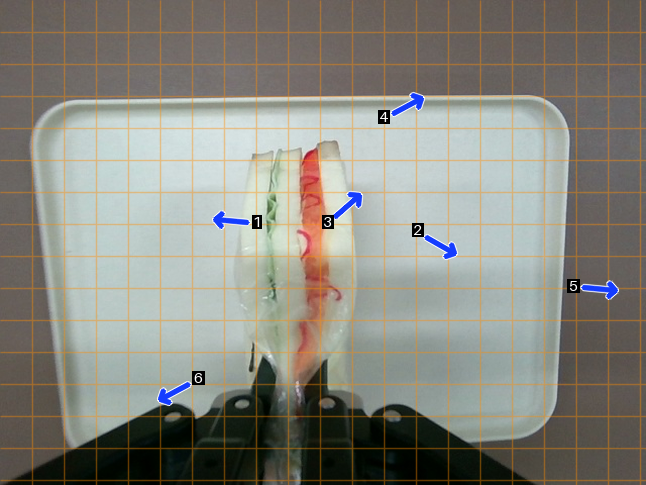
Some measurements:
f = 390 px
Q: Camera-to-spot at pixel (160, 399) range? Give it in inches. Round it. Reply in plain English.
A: Around 12 inches.
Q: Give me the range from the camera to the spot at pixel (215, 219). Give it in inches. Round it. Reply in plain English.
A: That's 11 inches.
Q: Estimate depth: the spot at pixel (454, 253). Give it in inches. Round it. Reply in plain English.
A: Its depth is about 12 inches.
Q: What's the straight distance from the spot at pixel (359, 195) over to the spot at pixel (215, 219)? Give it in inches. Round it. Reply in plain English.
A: Just about 4 inches.
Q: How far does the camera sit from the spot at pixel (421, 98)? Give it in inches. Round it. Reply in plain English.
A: Somewhere near 11 inches.
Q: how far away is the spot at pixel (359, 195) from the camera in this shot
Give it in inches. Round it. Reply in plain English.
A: 11 inches.
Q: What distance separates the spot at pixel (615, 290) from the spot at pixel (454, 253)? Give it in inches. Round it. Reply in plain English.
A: I'd say 5 inches.
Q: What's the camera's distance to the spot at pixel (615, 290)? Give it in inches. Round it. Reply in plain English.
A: 12 inches.
